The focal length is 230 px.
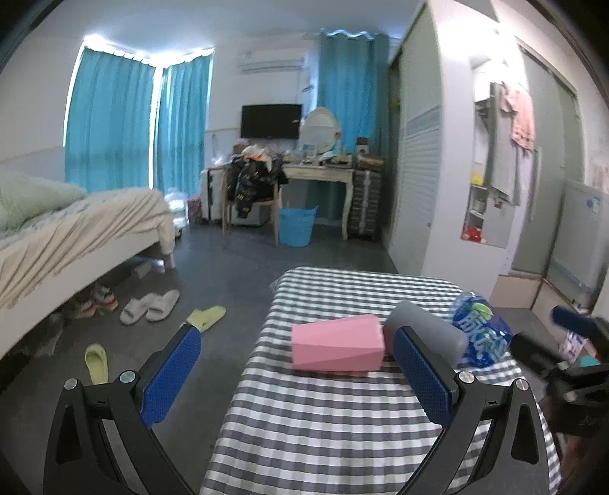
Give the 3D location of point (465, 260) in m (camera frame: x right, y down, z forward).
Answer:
(0.968, 0.000, 1.085)

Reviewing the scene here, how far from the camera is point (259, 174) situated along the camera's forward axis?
62.21 inches

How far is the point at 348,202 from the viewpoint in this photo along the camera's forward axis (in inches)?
85.55

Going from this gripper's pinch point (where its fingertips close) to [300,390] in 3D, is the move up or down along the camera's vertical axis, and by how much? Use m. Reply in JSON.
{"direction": "down", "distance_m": 0.102}

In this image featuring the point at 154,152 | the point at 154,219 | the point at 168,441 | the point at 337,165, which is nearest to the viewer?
the point at 168,441

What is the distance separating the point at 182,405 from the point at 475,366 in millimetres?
821

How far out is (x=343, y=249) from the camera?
6.706 feet

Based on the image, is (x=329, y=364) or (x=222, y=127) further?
(x=222, y=127)

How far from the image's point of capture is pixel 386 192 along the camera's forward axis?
2208 millimetres

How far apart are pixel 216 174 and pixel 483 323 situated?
2589 mm

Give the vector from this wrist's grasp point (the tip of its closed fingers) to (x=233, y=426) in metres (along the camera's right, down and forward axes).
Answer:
(-0.058, 0.119, 0.042)

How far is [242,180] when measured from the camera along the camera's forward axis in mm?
1541

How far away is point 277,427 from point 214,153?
306.2 cm

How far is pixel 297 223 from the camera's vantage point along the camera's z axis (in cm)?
192.1

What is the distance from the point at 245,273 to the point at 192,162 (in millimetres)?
2216

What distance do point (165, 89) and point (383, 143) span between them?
3.20 meters

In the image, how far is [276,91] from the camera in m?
2.20

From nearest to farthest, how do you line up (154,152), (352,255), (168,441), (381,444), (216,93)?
1. (381,444)
2. (168,441)
3. (352,255)
4. (216,93)
5. (154,152)

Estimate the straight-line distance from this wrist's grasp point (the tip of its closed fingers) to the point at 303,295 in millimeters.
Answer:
265

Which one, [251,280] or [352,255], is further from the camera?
[352,255]

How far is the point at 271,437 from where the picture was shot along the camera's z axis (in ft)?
0.55

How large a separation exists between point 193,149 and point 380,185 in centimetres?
244.1

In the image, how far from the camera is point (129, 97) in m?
1.89

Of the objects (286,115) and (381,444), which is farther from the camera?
(286,115)

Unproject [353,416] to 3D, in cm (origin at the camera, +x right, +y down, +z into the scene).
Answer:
(5.6, 15.4, 18.9)

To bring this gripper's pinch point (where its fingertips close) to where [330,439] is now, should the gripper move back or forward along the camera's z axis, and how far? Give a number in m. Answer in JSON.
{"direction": "forward", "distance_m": 0.035}

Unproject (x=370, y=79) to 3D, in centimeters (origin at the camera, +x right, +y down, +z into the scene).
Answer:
(82.9, -202.9, 194.7)
